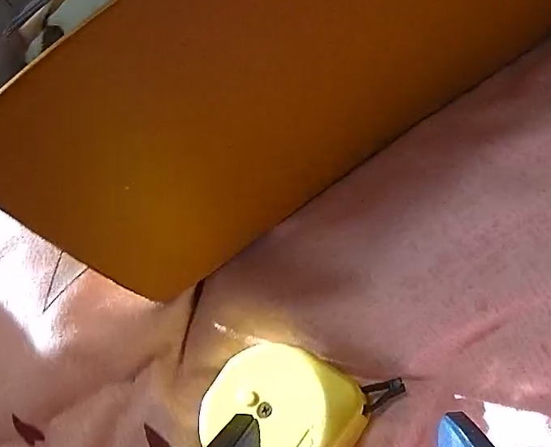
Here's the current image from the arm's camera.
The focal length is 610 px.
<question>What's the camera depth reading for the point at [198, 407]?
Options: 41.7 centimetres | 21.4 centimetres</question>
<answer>21.4 centimetres</answer>
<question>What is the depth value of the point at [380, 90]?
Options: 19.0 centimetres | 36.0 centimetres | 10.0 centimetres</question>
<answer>19.0 centimetres</answer>
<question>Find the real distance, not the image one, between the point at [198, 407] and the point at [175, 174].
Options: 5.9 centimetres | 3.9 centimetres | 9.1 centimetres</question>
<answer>9.1 centimetres</answer>
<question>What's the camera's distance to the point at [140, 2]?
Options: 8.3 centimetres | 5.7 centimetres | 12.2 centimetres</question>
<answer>12.2 centimetres</answer>
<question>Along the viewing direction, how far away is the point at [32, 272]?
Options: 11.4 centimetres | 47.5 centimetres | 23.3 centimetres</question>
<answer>23.3 centimetres</answer>
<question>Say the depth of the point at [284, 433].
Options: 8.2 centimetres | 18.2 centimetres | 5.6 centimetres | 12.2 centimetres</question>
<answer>18.2 centimetres</answer>
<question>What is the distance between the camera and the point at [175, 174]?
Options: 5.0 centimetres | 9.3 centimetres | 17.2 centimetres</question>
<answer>17.2 centimetres</answer>
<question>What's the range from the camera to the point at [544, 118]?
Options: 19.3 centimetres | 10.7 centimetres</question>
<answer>19.3 centimetres</answer>
